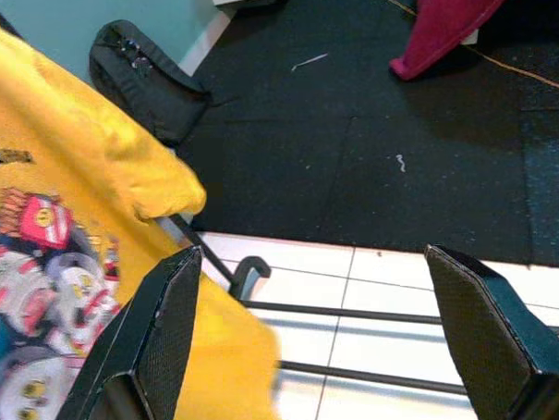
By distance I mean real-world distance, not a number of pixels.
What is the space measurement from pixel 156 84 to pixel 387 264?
35.81 inches

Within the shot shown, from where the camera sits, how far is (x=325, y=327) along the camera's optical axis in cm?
78.3

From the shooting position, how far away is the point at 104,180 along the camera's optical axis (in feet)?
1.10

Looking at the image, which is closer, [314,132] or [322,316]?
[322,316]

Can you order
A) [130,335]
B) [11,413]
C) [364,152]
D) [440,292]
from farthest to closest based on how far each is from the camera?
[364,152], [11,413], [440,292], [130,335]

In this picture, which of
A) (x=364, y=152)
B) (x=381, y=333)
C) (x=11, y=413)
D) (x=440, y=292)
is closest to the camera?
(x=440, y=292)

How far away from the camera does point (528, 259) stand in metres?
0.70

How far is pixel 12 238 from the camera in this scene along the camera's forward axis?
0.953 ft

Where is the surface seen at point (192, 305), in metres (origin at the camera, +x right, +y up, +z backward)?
(-0.022, -0.025, -0.097)

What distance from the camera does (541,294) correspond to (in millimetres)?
657

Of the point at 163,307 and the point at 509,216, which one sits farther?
the point at 509,216

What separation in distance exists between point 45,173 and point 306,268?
0.63m

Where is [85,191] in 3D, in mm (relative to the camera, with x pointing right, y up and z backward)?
(-174, 17, -337)

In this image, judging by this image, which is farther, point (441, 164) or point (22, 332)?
point (441, 164)

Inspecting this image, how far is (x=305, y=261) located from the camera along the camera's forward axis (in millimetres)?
879

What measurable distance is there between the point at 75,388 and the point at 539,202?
2.938ft

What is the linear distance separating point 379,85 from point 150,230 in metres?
0.97

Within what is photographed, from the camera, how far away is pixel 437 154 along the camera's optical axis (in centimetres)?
91.2

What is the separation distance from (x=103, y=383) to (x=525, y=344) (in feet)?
0.25

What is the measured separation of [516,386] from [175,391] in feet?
0.23

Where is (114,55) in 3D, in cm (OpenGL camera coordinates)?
(-48.6, 45.2, -109.6)

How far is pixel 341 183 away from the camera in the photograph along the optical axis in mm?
961

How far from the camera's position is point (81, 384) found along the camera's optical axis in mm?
66
